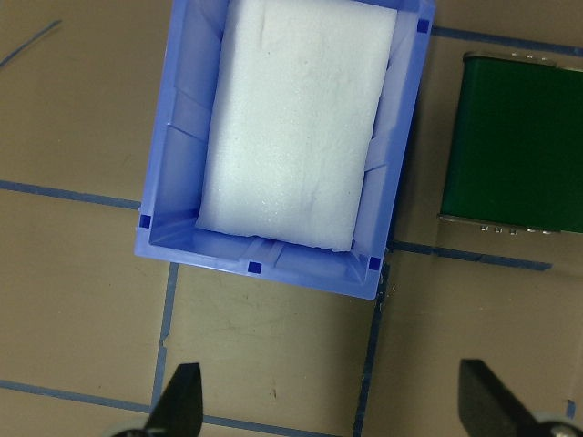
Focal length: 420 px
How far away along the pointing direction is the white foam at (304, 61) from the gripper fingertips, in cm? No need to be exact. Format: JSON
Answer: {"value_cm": 30}
